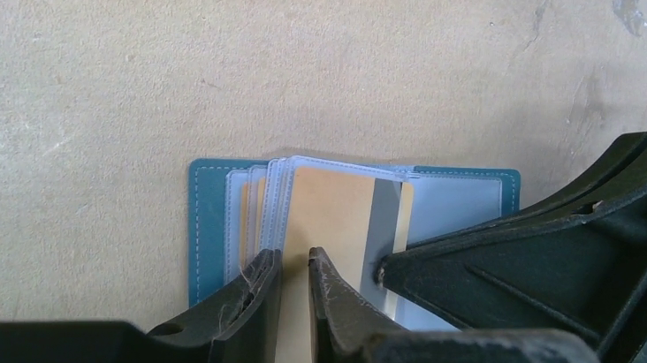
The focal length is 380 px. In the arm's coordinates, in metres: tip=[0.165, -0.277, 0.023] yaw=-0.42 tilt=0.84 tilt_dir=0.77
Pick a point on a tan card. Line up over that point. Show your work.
Tan card: at (331, 215)
Where the gripper would land: (284, 250)
Error right in the image: about 0.020 m
Error up in the image: about 0.014 m
Image right, in the arm's axes = (cos(yaw), sin(yaw)) = (cos(-0.42), sin(-0.42)) = (0.913, -0.408)
Image up, in the arm's axes = (-sin(yaw), cos(yaw)) = (0.408, 0.913)
Move = error right * image right + error up * image up = 0.020 * (0.913, -0.408) + 0.014 * (0.408, 0.913) = (0.024, 0.005) m
New position = tip + move = (0.165, -0.277) + (0.024, 0.005) = (0.189, -0.272) m
Length of the move = sqrt(0.024^2 + 0.005^2) = 0.025 m
Lined up already (within 0.02 m)? 0.025 >= 0.02, so no
